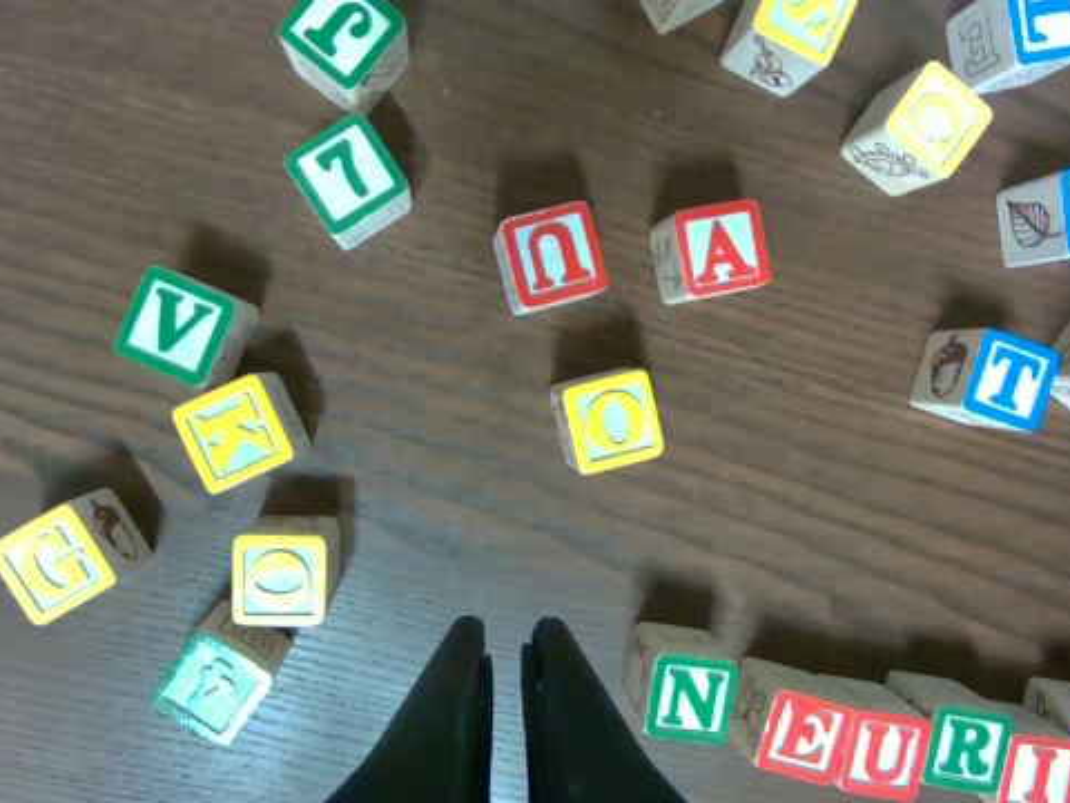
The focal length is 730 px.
### Is the 0.02 meters finger gap too small to fit the yellow-topped end cube at 286,549? Yes or no?
Yes

### Toward which side of the frame must the yellow-topped end cube at 286,549 be moved to get to the yellow cube at 609,422? Say left or right.
right

### With the yellow cube at 609,422 as the fixed target, is the yellow-topped end cube at 286,549 moved down or up in the image?
up

